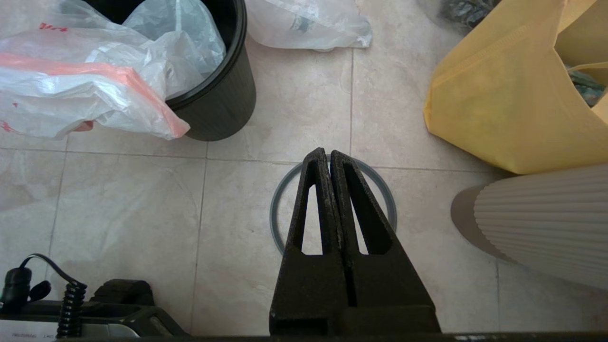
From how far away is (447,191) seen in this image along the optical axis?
0.62 meters

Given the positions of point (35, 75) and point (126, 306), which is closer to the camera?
point (35, 75)

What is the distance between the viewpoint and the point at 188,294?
59.7cm

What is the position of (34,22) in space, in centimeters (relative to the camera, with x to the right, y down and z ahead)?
(-60.1, -33.5, 67.4)

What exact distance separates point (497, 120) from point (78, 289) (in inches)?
25.65

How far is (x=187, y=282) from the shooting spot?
23.59 inches

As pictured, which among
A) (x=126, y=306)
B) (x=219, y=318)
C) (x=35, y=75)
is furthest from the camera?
(x=219, y=318)

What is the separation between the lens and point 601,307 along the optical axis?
1.988ft

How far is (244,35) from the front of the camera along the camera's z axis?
388mm

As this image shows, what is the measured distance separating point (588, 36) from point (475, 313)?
1.740 ft

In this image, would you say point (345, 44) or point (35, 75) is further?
point (345, 44)

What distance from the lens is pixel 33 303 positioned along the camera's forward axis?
413 millimetres

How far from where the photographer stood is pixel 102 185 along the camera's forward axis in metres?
0.62

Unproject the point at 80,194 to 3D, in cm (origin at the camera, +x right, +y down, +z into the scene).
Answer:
(-45.6, 4.6, 61.8)

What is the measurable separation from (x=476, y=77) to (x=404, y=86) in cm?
16.4

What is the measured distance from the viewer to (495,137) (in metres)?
0.49

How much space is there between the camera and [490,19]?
1.465 ft

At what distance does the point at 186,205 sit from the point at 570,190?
61.5 centimetres

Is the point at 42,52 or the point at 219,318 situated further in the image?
the point at 219,318

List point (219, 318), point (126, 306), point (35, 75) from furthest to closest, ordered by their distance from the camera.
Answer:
1. point (219, 318)
2. point (126, 306)
3. point (35, 75)

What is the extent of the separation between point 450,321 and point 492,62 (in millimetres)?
490

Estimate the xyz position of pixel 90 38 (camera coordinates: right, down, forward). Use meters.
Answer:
(-0.257, -0.161, 0.364)

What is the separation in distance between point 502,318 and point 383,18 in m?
0.67
